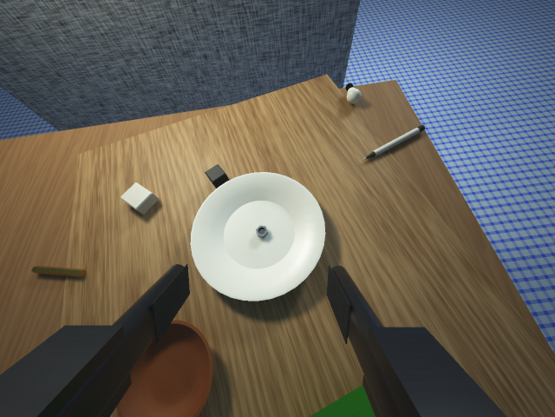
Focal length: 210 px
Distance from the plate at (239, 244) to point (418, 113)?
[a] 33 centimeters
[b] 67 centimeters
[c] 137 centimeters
c
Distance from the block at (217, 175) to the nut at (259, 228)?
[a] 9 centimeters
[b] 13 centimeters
a
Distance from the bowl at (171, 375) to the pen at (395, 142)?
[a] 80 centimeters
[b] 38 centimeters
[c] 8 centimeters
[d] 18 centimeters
b
